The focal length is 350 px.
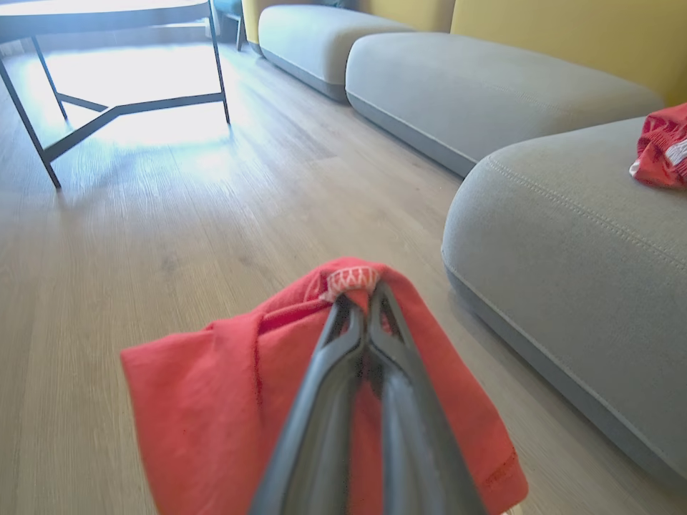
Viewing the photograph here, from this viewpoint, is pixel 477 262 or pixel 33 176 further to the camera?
pixel 33 176

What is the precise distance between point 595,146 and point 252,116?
1.400 metres

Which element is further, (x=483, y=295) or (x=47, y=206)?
(x=47, y=206)

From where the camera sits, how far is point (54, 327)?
706mm

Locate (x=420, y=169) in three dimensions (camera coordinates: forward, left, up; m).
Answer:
(1.215, -0.270, 0.310)

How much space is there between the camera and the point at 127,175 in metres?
1.150

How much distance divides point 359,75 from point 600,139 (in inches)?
44.73

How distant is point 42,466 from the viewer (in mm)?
520

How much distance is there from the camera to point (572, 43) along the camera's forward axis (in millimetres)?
1117

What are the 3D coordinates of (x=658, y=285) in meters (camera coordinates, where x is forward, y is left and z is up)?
(0.358, -0.353, -0.032)

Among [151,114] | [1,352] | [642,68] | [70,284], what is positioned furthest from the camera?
[151,114]

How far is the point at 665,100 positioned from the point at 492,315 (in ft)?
3.117

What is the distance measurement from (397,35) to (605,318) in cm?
138.8

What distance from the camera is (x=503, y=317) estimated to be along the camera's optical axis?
0.575 metres

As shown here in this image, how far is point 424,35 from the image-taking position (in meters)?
1.417

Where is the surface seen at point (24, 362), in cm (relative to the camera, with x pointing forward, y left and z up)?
(64.9, 55.9, -18.4)

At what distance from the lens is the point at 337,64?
1.594 m

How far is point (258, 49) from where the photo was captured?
95.90 inches

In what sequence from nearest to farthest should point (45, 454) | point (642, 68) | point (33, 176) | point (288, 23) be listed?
point (45, 454) → point (642, 68) → point (33, 176) → point (288, 23)

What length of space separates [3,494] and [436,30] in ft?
6.787

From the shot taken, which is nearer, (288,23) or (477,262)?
(477,262)

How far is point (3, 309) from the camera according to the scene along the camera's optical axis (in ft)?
2.425

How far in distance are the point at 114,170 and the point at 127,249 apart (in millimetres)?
458
